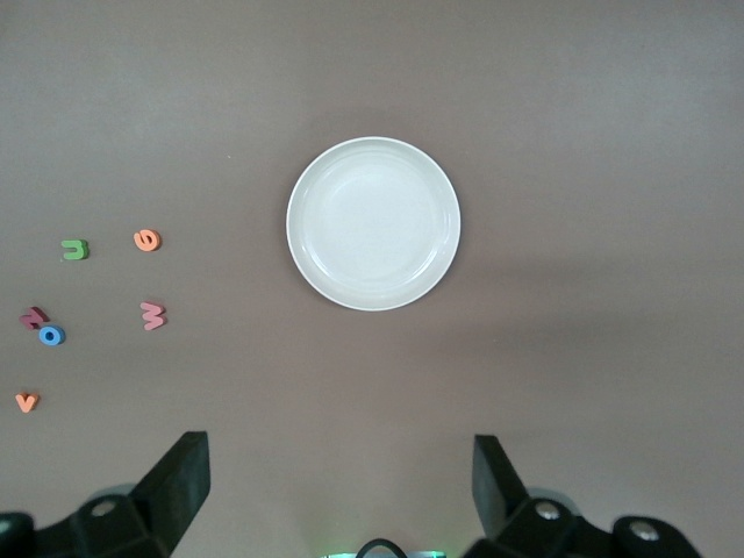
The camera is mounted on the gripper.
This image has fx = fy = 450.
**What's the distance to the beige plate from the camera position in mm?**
532

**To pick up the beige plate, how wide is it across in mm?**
199

